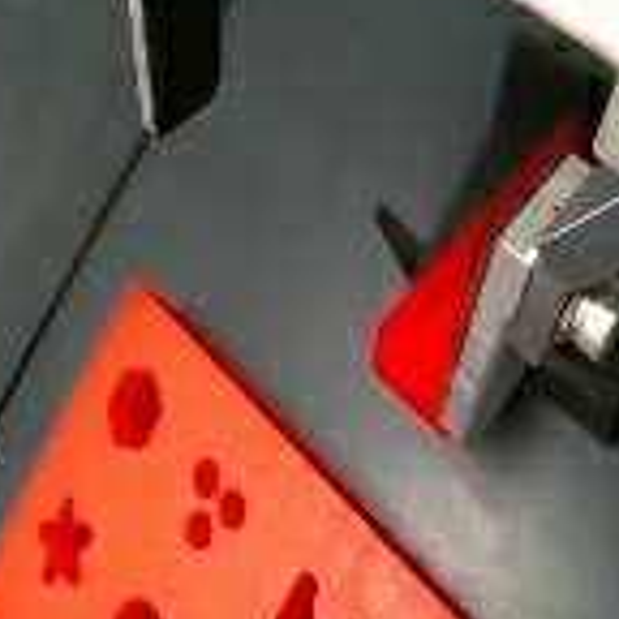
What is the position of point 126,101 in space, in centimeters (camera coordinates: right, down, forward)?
(-12.6, -10.8, 46.4)

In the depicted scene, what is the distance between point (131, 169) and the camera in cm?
47.7

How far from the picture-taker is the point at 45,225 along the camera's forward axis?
1.508 ft

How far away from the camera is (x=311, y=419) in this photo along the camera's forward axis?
38.5 cm

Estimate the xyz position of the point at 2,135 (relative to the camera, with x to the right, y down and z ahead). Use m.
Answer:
(-0.206, -0.087, 0.442)

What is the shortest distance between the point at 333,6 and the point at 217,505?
0.25m

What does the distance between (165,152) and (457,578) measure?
0.938 feet

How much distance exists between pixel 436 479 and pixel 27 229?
301 mm

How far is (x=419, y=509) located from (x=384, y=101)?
18.4 centimetres

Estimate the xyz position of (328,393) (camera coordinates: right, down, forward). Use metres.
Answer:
(0.011, 0.036, 0.385)

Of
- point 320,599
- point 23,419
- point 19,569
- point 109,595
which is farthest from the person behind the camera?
point 23,419

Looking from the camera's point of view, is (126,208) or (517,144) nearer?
(517,144)

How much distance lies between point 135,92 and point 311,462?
0.24 meters

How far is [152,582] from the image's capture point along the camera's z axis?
34.2 cm

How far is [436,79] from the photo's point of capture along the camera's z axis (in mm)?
406

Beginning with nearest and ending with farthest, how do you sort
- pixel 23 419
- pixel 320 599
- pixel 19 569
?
pixel 320 599 → pixel 19 569 → pixel 23 419

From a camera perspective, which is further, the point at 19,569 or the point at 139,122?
the point at 139,122

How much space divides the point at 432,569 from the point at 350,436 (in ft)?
0.23

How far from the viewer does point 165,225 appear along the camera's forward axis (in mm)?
455

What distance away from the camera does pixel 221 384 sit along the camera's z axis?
0.35 m

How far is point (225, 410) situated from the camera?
35.0 centimetres

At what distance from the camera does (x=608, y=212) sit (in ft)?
0.35

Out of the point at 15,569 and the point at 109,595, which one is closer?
the point at 109,595
